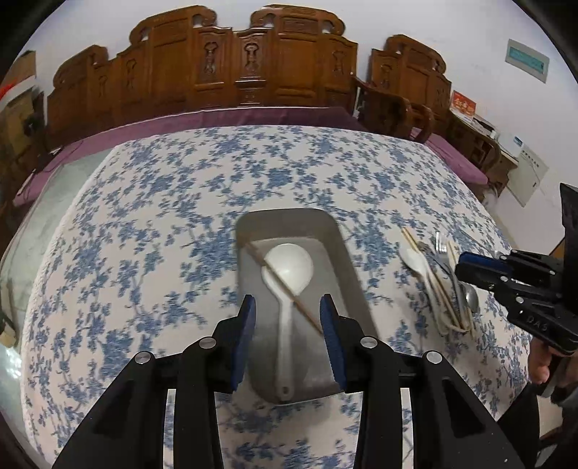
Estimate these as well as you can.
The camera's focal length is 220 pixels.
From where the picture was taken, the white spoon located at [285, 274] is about 247 mm away.
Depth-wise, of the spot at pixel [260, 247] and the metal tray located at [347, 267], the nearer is the metal tray located at [347, 267].
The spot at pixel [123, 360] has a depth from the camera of 176 mm.
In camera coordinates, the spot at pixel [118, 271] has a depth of 245 mm.
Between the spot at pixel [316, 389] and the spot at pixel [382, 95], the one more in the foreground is the spot at pixel [316, 389].
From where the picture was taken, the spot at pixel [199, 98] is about 933 mm away.
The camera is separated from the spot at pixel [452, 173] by 557 mm.
